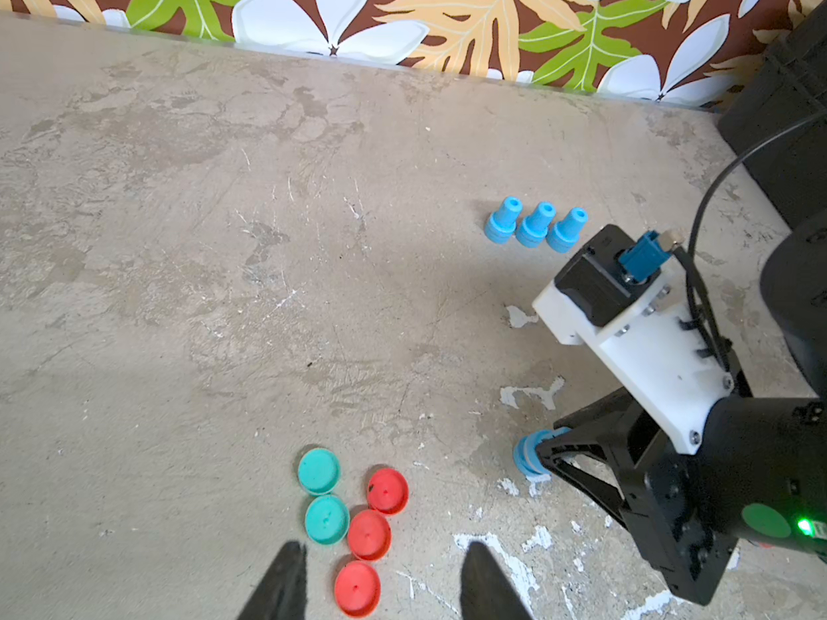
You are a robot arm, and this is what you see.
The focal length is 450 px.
Compared with the jaws, the red cap at pixel [355, 581] is off to the left.
In the wrist view, the vertical jog that puts the tool tip in line with the red cap at pixel [355, 581] is 155 millimeters down.
